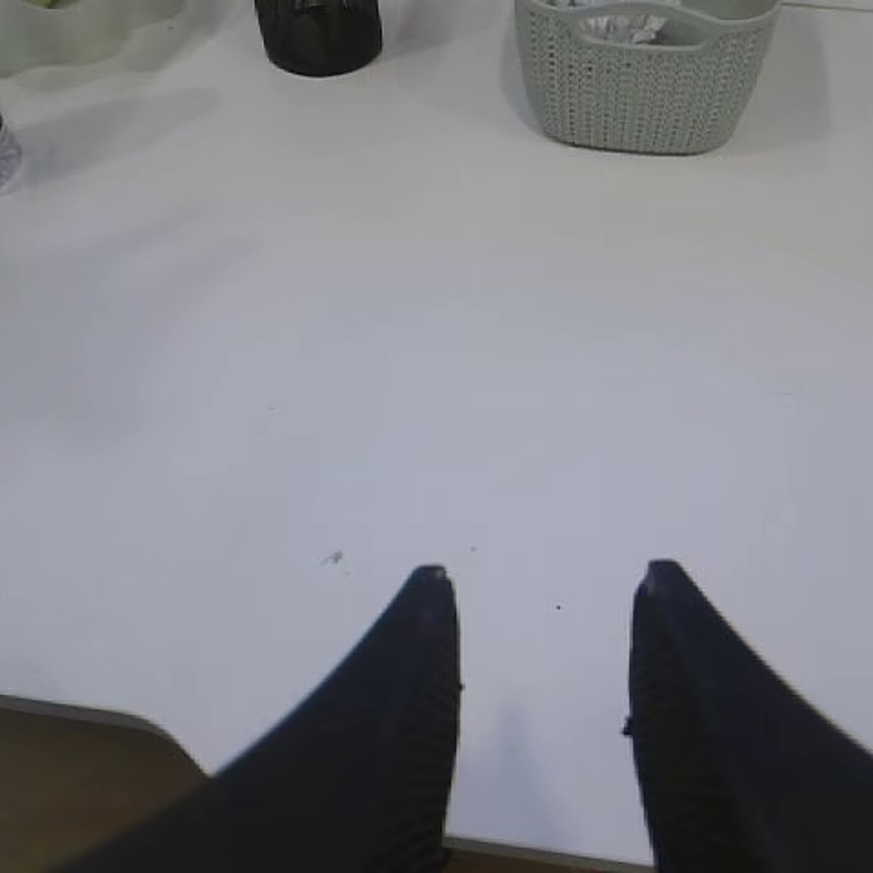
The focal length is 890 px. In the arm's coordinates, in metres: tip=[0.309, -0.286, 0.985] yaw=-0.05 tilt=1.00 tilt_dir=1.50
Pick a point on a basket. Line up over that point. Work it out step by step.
Basket: pixel (668, 95)
Going straight down, the gripper lands at: (515, 823)
Offset right in the picture ≈ 0.087 m
Offset up in the picture ≈ 0.371 m
Picture right, in the arm's axes = (cos(yaw), sin(yaw)) = (cos(-0.05), sin(-0.05)) = (0.999, -0.050)
Picture up, in the arm's axes = (-sin(yaw), cos(yaw)) = (0.050, 0.999)
Move = offset right × picture right + offset up × picture up = 0.087 × (0.999, -0.050) + 0.371 × (0.050, 0.999) = (0.105, 0.366) m
Target = tip + move = (0.309, -0.286) + (0.105, 0.366) = (0.414, 0.080) m
Length of the move = √(0.105² + 0.366²) = 0.381 m
Lined up to begin with (within 0.02 m)? 0.381 ≥ 0.02, so no
